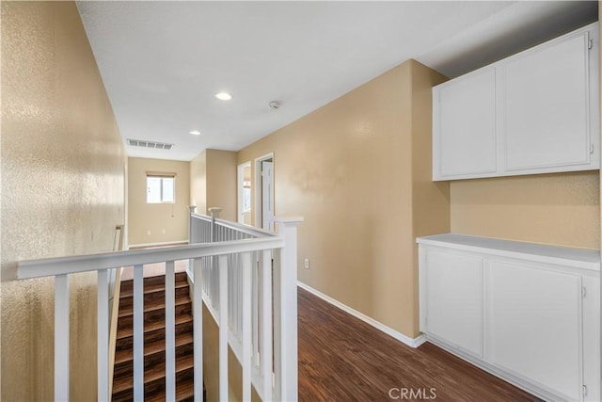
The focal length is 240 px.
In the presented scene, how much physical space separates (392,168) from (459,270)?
101 centimetres

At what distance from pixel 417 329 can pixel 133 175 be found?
738 centimetres

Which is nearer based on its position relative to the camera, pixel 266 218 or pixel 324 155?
pixel 324 155

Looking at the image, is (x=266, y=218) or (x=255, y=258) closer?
(x=255, y=258)

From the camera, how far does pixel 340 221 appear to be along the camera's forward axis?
2861 mm

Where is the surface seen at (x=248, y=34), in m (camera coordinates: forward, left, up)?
(1.76, 0.38, 1.22)

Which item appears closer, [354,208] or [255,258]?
[255,258]

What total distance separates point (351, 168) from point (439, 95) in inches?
41.6

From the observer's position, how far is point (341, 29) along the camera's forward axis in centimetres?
172

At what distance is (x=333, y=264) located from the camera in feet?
9.66

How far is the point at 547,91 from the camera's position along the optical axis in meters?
1.64

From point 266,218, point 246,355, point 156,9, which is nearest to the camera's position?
point 246,355

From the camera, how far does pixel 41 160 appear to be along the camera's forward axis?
3.34ft

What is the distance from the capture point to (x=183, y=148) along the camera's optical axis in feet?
18.2

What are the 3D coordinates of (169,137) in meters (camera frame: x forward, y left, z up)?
(4.63, 2.53, 1.21)

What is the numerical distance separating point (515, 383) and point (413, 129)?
1.99 meters

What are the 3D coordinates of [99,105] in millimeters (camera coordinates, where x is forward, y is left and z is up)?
(2201, 1845, 869)

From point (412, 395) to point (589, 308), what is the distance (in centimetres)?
114

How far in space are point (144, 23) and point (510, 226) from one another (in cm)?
320

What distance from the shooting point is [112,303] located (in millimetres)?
2688

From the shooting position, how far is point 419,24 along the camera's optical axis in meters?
1.69

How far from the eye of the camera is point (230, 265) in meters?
2.28

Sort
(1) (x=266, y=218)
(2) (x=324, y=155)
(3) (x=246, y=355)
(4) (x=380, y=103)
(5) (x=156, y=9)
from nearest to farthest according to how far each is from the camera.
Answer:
(3) (x=246, y=355) < (5) (x=156, y=9) < (4) (x=380, y=103) < (2) (x=324, y=155) < (1) (x=266, y=218)
